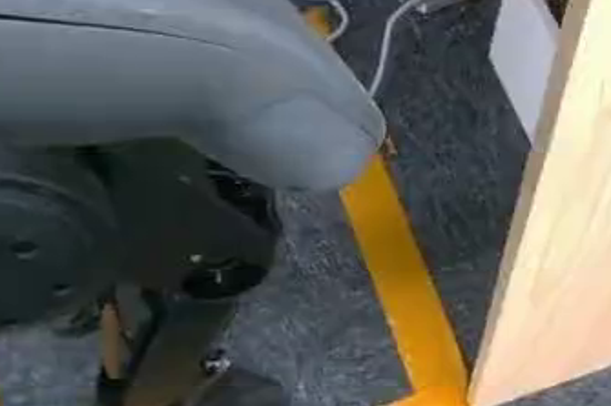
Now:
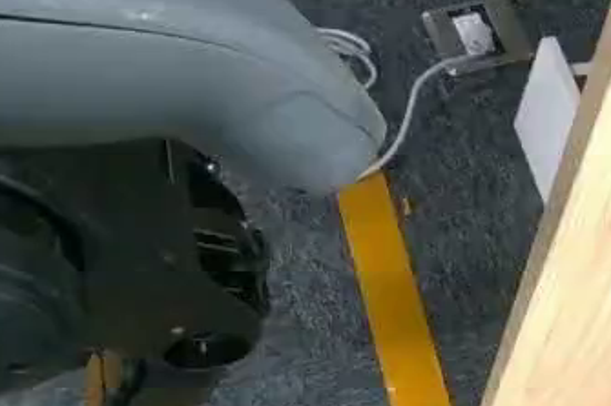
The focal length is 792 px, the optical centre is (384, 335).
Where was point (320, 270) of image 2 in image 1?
[310, 216]
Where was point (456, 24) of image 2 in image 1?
out of view
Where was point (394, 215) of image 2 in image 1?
[380, 156]
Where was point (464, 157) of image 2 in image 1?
[442, 93]
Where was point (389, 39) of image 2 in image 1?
out of view
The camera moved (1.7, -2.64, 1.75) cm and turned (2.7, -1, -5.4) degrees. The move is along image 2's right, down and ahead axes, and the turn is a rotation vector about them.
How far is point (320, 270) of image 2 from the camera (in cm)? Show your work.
In image 1: (310, 216)
Lens distortion: small
Without the rotation = (310, 216) rotated by (-2.7, 1, 5.4) degrees = (334, 248)
Disparity in y = 248 - 270 = -22 px
Pixels from centre = 248 - 335 = -87 px
Depth = (focal length * move down - pixels from centre * move ahead) / disparity = (792 * (-2.64) - (-87) * 1.75) / (-22) = (-2090.88 - (-152.25)) / (-22) = -1938.63 / (-22) = 88.1 cm
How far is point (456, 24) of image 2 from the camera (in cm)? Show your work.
In image 1: out of view, so can't triangulate
Estimated depth ~ 102.3 cm
